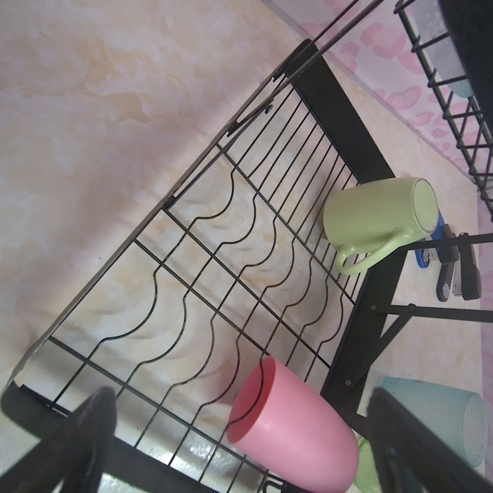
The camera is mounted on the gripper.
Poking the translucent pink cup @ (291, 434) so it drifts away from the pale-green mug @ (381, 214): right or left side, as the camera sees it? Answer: right
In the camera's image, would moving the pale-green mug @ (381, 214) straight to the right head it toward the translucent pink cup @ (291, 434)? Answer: no
